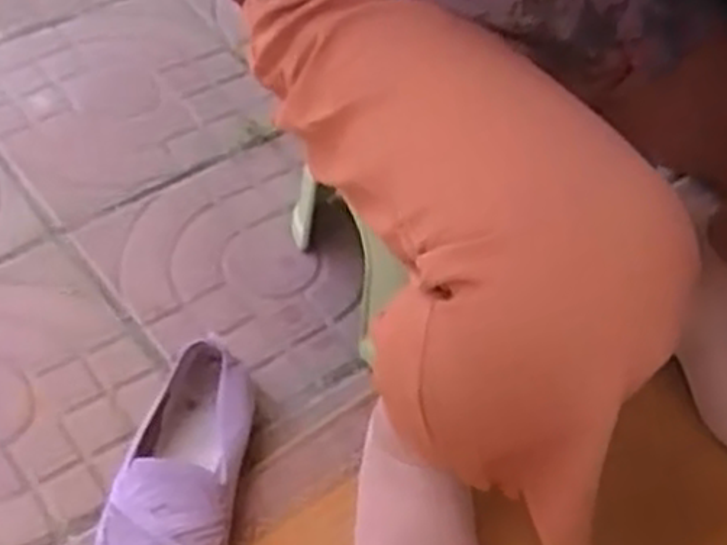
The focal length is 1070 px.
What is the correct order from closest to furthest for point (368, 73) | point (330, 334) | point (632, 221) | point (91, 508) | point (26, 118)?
point (632, 221), point (368, 73), point (91, 508), point (330, 334), point (26, 118)

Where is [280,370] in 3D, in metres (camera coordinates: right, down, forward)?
(-0.077, 0.092, 1.002)

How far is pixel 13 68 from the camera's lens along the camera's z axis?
127.9 centimetres

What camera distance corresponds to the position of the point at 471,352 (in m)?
0.593

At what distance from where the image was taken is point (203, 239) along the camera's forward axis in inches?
43.29

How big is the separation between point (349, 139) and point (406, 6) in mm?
92

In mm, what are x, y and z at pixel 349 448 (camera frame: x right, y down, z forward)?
(-12, 155, 934)

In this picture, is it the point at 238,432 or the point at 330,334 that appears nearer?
the point at 238,432

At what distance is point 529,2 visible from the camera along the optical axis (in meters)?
0.693

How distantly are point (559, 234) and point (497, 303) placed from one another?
2.20 inches

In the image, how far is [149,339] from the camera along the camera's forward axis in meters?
1.009

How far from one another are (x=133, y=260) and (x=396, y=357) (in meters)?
0.472

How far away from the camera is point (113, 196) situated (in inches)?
44.44

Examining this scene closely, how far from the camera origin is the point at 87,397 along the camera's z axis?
0.958 metres

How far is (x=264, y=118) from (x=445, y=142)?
63.0cm

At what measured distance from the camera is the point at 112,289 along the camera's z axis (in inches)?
41.59

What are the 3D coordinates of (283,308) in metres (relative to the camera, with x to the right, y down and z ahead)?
(-0.077, 0.035, 1.044)

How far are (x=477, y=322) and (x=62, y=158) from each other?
28.23 inches

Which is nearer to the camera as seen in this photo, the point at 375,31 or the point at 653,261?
the point at 653,261

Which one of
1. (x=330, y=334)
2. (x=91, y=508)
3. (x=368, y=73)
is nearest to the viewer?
(x=368, y=73)

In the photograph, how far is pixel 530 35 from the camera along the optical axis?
706mm

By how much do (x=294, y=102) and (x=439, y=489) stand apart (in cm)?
33.5

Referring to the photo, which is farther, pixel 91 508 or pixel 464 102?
pixel 91 508
